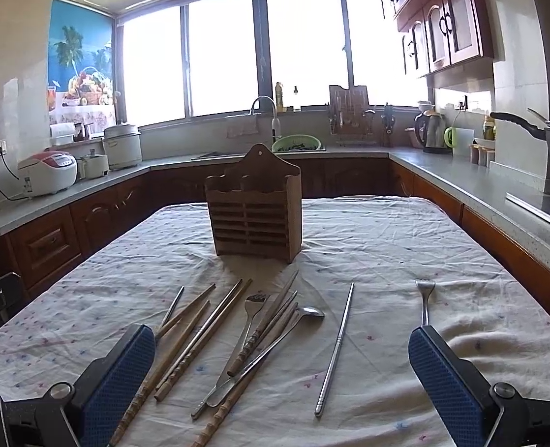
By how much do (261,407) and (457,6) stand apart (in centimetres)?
153.6

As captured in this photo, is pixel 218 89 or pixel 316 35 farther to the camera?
pixel 218 89

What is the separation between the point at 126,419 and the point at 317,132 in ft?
6.83

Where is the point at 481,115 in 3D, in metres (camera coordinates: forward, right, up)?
(1.317, 1.137, 0.617)

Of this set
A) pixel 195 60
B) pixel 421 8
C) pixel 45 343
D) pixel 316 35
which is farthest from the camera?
pixel 195 60

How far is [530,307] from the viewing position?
0.920ft

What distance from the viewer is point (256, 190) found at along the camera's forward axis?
501mm

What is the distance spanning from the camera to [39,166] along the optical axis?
1119 millimetres

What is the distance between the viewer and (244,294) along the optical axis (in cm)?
40.5

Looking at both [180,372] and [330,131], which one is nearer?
[180,372]

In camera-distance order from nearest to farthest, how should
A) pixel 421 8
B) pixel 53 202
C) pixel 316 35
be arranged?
pixel 53 202 → pixel 421 8 → pixel 316 35

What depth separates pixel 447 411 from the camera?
0.222ft

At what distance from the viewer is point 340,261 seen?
0.47 meters

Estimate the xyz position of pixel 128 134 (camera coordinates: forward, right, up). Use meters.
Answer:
(1.808, -0.980, 0.609)

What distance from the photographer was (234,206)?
0.49 m

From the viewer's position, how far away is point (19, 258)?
826 millimetres

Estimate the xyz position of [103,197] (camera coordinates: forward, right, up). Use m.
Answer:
(1.354, -0.867, 0.138)

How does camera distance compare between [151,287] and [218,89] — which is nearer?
[151,287]

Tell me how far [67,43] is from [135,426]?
8.329 feet

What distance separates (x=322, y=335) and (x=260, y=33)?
2432 mm

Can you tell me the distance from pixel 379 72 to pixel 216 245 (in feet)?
7.07

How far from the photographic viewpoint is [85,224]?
122.3 centimetres

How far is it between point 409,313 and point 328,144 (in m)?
1.87
